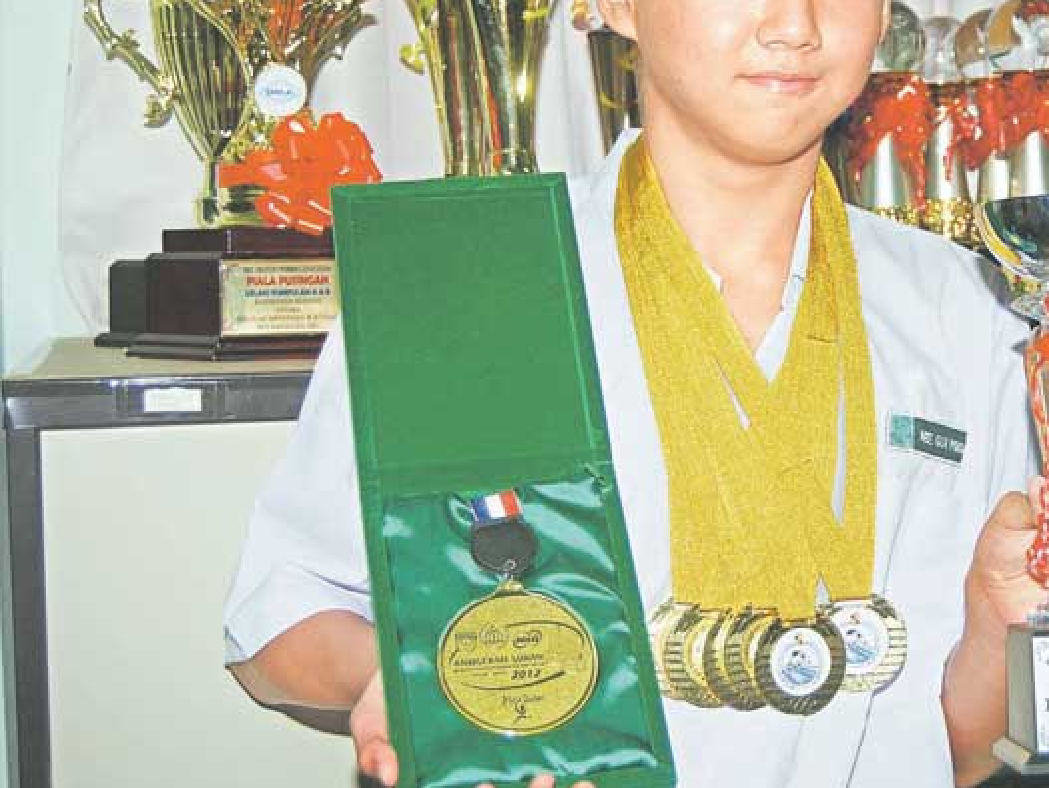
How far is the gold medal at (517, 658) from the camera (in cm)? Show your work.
Opposite edges: (436, 658), (599, 658)
True span ≈ 9.8 cm
Span in the image = 599 - 436 = 163 px
Focal length ≈ 1590 px
Distance from the camera = focal length · true span / span in the image = 1590 · 9.8 / 163 = 95.6 cm
